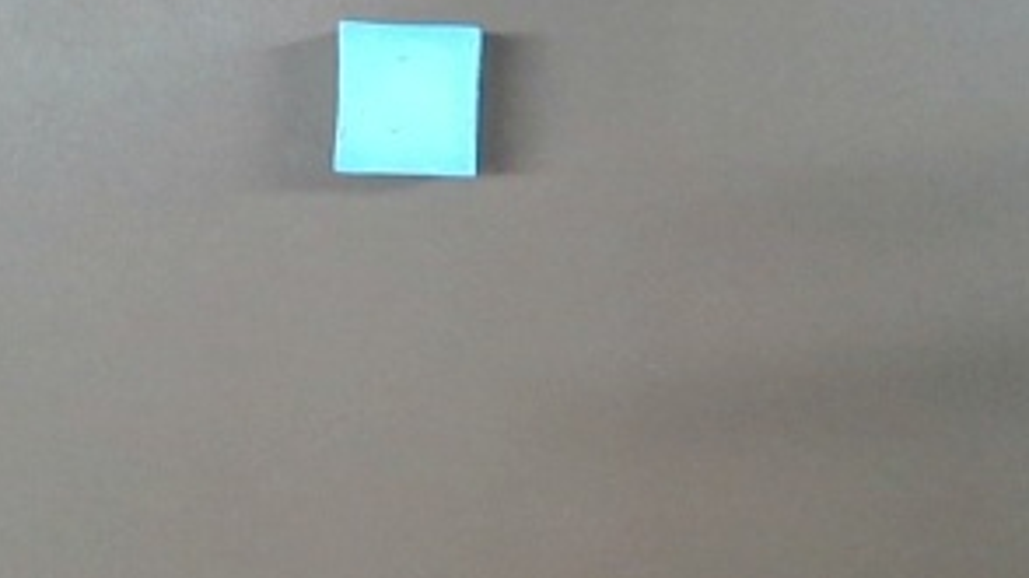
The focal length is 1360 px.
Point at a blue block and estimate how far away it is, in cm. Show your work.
Pixel: (407, 110)
Edge pixels: (405, 172), (410, 25)
Size in the image = √((410 - 405)² + (172 - 25)²) = 147 px
Physical size ≈ 5.9 cm
Distance = focal length · physical size / size in the image = 1360 · 5.9 / 147 = 54.6 cm
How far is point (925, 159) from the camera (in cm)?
61.1
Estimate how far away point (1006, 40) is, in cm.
60.0
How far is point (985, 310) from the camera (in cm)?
62.1
